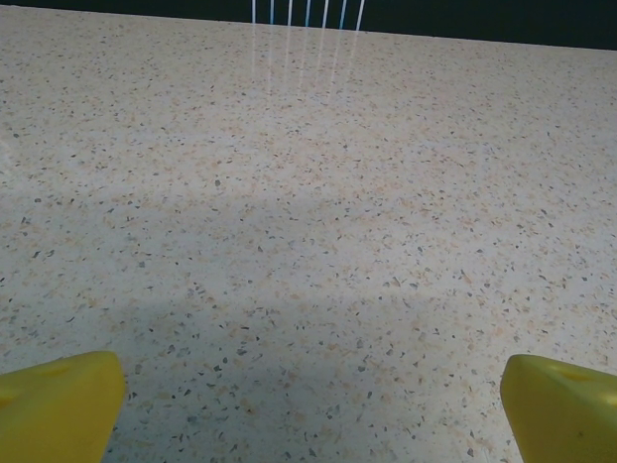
Please estimate how far the point at (549, 404) lies from the point at (383, 244). [cm] Just the number.
=> 14.5
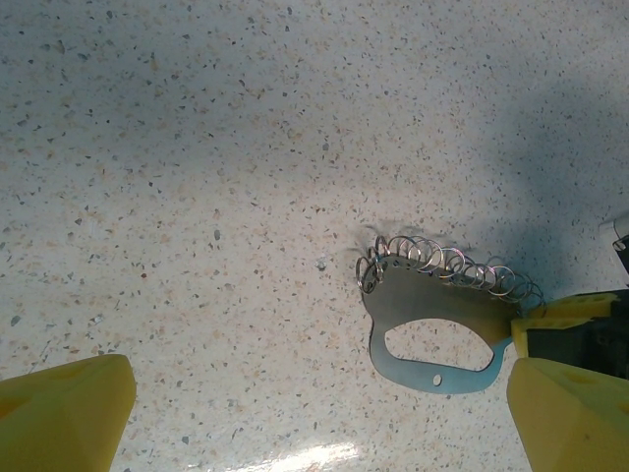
Please estimate how far the point at (26, 342) lies from the point at (100, 95). [cm] Just the number.
=> 11.8
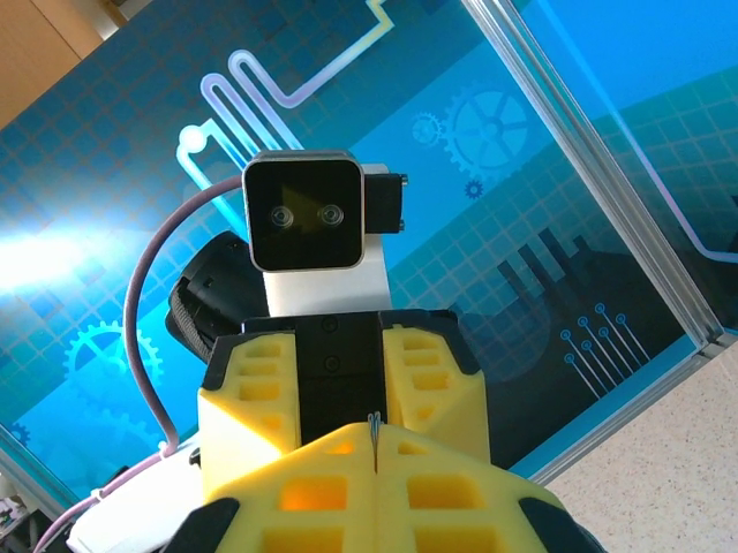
Please estimate how far the point at (81, 47) lies from the point at (384, 325). [cm] Just the number.
=> 179.6
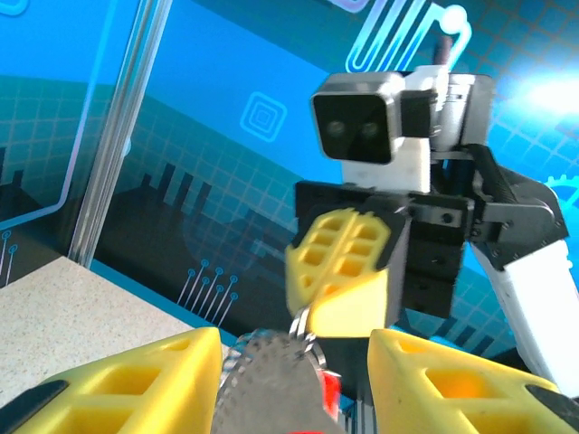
Please estimate how far the point at (425, 33) lies from the point at (185, 238). [cm] Just the number.
=> 60.6
